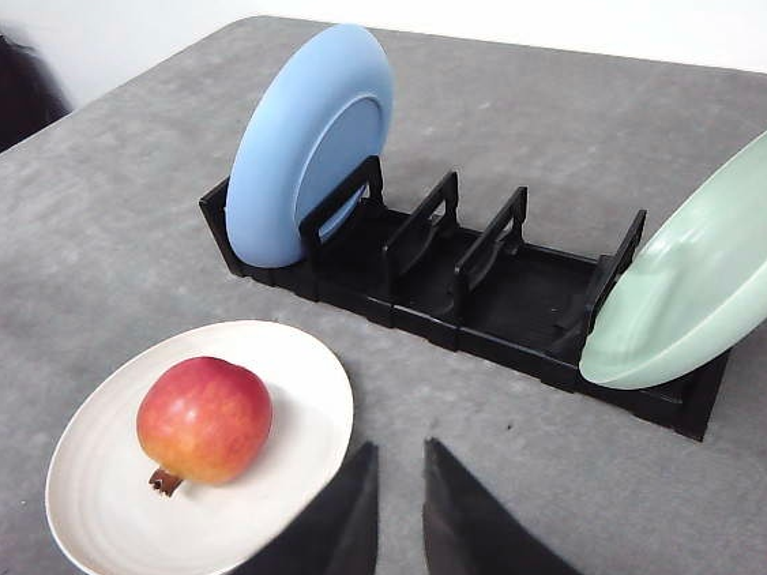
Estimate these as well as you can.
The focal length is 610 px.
With the gripper opened to 4 inches, will the fruit at [205, 420] fit between the fingers? Answer: Yes.
Not the pixel distance, the real one: how far is the fruit at [205, 420] from the plate at [279, 384]? A rough figure will do. Tell me briefly. Answer: Looks like 4 inches.
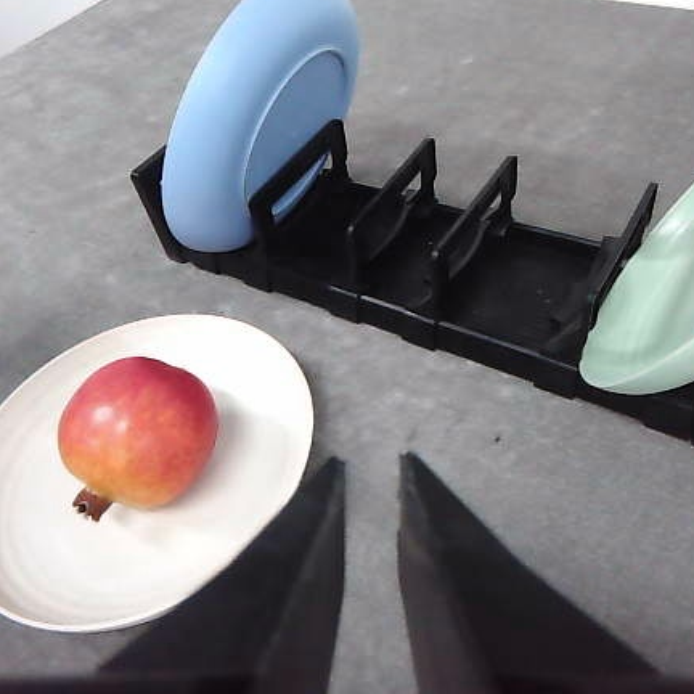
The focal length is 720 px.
With the gripper opened to 2 inches, will the pomegranate at [135, 431] fit between the fingers? Answer: No.
Not the pixel distance, the real one: how far is the plate at [246, 389] from the pomegranate at [135, 431]? A rough figure will do. Tell me briefly. Answer: Looks like 4 inches.
